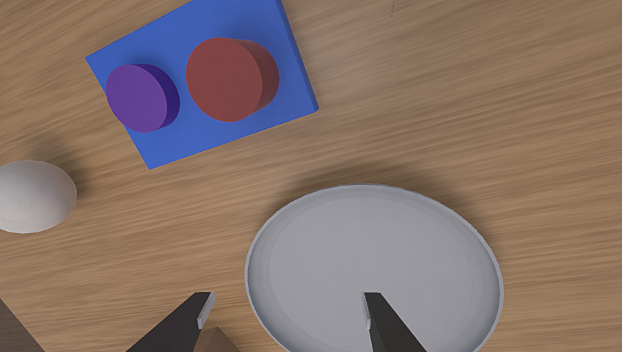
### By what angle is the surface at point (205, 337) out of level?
90°

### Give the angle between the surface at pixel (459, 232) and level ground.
31°

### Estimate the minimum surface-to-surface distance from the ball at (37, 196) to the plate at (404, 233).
111 mm

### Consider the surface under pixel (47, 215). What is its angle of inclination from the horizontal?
66°

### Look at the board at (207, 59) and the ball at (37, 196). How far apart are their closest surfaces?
54 mm

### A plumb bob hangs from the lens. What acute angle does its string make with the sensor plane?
65°

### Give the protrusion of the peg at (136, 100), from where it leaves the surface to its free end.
11 mm

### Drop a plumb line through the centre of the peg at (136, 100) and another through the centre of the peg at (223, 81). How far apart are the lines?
52 mm

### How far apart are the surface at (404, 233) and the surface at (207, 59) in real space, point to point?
128 mm

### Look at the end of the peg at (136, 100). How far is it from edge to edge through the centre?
31 mm

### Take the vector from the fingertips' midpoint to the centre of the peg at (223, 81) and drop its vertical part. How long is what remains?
81 mm

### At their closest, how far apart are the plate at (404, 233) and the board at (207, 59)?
37 mm

